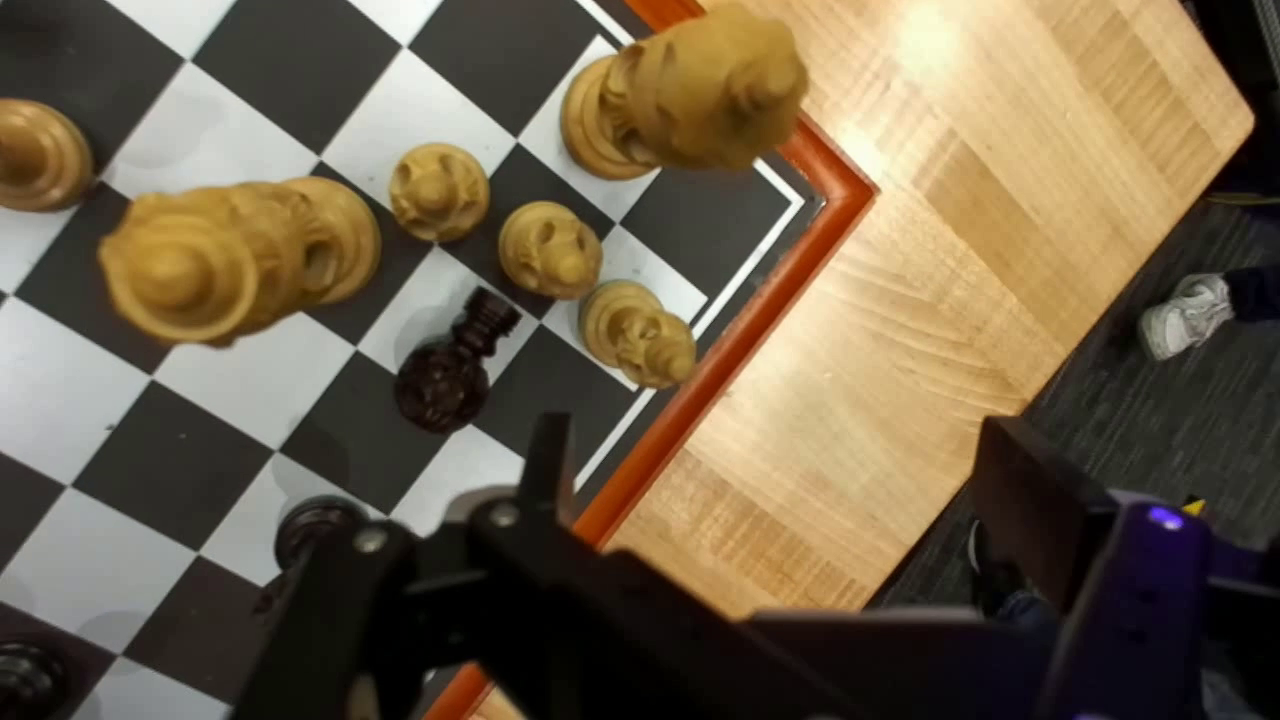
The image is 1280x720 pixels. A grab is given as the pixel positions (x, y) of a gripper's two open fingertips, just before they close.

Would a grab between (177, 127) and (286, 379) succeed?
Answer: Yes

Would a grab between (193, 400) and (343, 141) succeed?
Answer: Yes

